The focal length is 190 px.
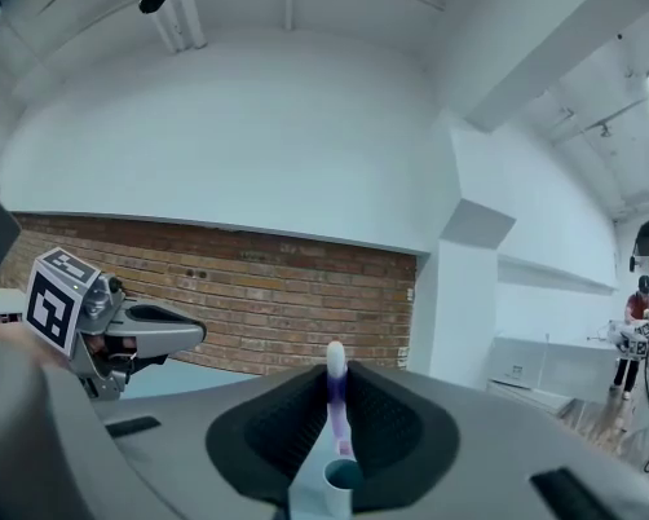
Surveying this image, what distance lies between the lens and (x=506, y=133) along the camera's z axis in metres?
1.036

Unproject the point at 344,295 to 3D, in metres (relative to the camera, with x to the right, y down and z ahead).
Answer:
(0.093, 0.168, 0.901)

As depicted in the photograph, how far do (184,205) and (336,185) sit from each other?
0.667 meters

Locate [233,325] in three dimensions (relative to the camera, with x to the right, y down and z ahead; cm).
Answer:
(-41.7, 29.4, 82.9)

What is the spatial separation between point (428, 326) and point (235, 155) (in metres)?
1.158

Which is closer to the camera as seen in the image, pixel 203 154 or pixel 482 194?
pixel 482 194

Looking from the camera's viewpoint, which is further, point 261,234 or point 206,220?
point 261,234

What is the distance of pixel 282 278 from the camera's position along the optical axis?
880mm

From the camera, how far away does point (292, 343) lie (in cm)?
84.7

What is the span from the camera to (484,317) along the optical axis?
0.755m

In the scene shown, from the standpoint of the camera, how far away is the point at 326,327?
87.3 centimetres

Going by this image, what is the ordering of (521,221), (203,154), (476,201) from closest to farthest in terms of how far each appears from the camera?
1. (476,201)
2. (203,154)
3. (521,221)

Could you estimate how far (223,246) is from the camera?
34.17 inches

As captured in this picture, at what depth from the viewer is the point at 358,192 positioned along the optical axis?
2.708 ft

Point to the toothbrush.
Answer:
(338,386)

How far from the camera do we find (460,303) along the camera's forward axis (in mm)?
756

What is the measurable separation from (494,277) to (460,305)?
28.0 cm

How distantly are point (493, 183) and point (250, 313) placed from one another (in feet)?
4.191
